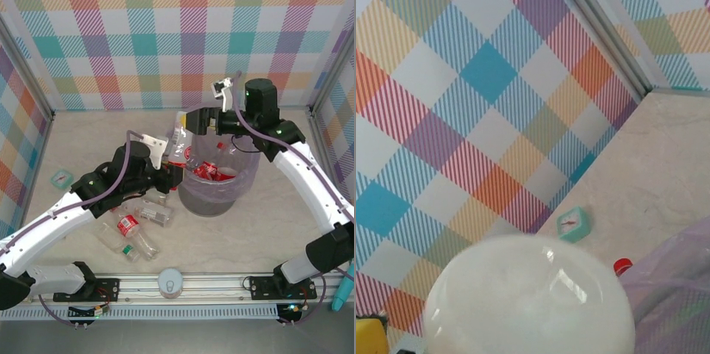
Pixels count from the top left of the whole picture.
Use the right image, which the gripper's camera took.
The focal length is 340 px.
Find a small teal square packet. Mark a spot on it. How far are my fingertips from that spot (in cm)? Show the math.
Where the fingertips would meet: at (552, 335), depth ≈ 9.3 cm
Small teal square packet: at (575, 224), depth ≈ 67.1 cm
Forward = object depth - fingertip depth = 67.1 - 9.3 = 57.8 cm
Right of the fingertips ≈ 5.3 cm
Down from the fingertips ≈ -0.2 cm
Distance = sqrt(forward^2 + right^2 + down^2) = sqrt(57.8^2 + 5.3^2 + (-0.2)^2) = 58.0 cm
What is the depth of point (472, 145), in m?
0.70
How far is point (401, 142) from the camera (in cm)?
64.1
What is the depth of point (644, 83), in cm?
81.9
